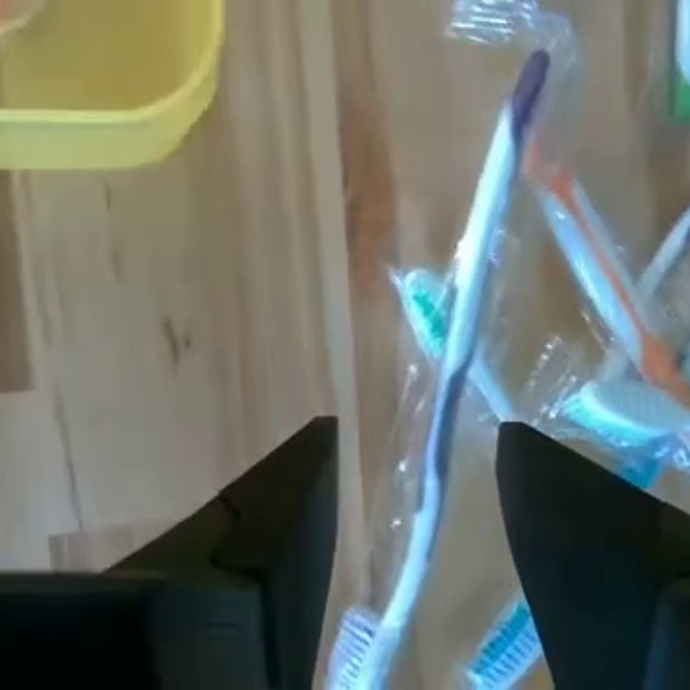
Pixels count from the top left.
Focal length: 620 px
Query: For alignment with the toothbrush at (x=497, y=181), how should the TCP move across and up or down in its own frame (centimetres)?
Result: Shift 2.3 centimetres right and 4.2 centimetres up.
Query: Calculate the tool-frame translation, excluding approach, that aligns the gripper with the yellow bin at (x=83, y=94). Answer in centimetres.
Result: Move 8.2 centimetres left and 6.3 centimetres up.
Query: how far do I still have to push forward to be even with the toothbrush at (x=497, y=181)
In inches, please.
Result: It's 2.5 inches.
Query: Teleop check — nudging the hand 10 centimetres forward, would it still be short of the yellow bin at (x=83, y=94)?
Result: No.
